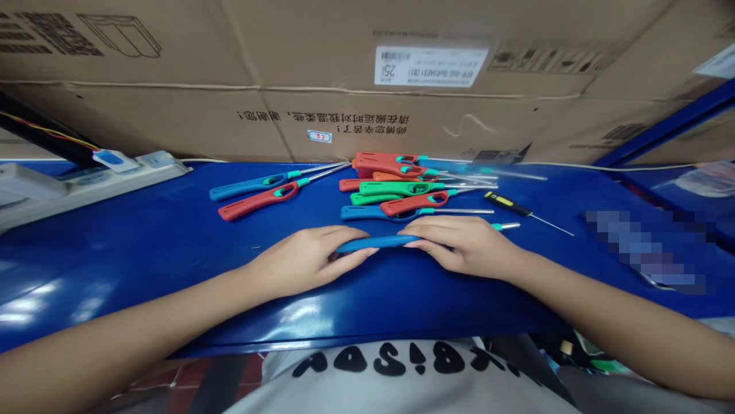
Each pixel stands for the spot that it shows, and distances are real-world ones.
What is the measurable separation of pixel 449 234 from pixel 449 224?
1.9cm

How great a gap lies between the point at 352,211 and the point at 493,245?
7.71 inches

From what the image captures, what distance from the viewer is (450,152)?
40.3cm

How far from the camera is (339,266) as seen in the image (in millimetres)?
193

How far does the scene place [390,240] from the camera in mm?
216

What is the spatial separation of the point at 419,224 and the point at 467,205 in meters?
0.166

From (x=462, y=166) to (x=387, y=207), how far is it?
0.233 meters

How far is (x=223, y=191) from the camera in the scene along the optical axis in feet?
1.042

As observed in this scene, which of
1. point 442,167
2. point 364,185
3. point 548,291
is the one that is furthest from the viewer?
point 442,167

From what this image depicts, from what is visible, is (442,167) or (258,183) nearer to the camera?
(258,183)

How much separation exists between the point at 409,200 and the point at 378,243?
5.03 inches

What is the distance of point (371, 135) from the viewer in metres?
0.351

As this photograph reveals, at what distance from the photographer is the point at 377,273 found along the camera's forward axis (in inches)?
9.07

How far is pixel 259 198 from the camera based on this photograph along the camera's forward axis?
31.1 centimetres

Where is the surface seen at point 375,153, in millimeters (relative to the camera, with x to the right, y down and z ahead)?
(3, -148, 386)

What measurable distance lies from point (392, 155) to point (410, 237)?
259mm

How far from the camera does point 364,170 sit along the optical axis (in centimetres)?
36.3

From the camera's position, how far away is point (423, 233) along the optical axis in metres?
0.202

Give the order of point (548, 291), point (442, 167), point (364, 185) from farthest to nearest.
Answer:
point (442, 167)
point (364, 185)
point (548, 291)

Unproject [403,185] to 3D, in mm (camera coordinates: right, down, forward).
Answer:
(52, -50, 324)

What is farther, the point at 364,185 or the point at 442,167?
the point at 442,167

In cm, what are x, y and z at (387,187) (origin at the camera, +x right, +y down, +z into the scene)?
(2.4, -4.4, 32.0)
